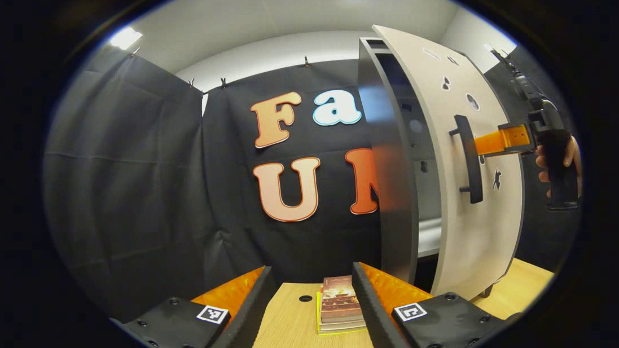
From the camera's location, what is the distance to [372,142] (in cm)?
61.6

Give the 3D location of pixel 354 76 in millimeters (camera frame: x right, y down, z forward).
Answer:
(243, -611, 833)

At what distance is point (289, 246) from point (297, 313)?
0.363 m

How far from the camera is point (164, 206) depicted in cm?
53.2

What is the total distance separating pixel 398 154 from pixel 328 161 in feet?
1.425

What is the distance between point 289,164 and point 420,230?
1.995 ft

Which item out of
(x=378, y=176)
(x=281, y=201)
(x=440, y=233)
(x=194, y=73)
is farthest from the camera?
(x=194, y=73)

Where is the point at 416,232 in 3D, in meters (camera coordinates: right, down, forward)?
(0.218, 0.132, 0.301)

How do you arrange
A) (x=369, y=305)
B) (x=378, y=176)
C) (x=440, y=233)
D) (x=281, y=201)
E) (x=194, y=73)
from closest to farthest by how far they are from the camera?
(x=369, y=305)
(x=440, y=233)
(x=378, y=176)
(x=281, y=201)
(x=194, y=73)

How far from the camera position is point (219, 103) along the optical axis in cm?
91.0

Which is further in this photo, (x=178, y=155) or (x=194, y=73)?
(x=194, y=73)

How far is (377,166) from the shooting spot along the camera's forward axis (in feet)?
1.942

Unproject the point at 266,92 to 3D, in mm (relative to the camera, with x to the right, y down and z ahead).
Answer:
(-243, -519, 898)

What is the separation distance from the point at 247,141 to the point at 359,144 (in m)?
0.539

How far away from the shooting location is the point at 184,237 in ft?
1.885

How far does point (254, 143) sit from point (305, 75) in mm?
526

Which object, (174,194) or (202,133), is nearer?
(174,194)

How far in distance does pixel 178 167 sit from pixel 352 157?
0.776 m

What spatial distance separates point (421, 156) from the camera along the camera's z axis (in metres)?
0.598

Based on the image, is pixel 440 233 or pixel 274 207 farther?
pixel 274 207

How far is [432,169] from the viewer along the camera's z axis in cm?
58.1

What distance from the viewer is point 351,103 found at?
31.54 inches

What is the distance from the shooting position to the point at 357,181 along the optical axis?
0.734 meters
